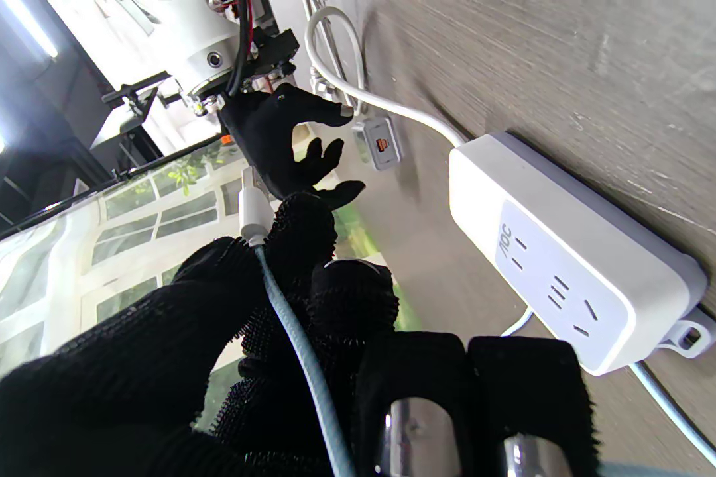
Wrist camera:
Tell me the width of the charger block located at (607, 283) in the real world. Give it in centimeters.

approx. 4.9 centimeters

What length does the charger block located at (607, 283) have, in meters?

approx. 0.109 meters

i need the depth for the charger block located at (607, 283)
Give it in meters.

approx. 0.111 meters

